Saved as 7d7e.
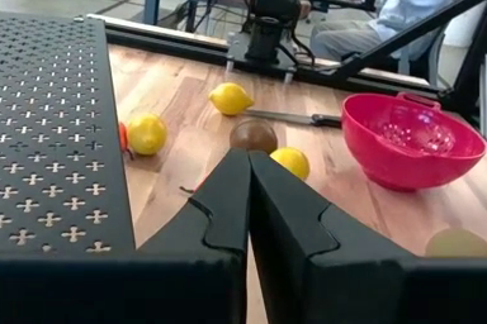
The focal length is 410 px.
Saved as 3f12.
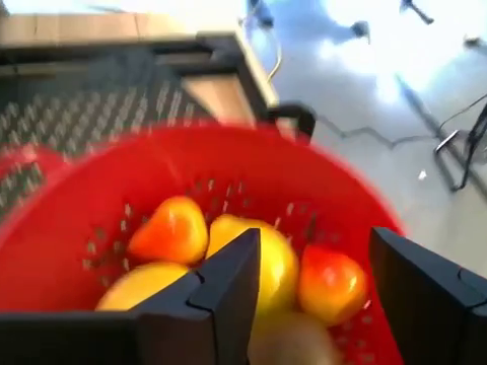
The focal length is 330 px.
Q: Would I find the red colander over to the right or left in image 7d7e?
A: Right
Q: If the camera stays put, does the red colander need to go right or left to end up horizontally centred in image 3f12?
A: Right
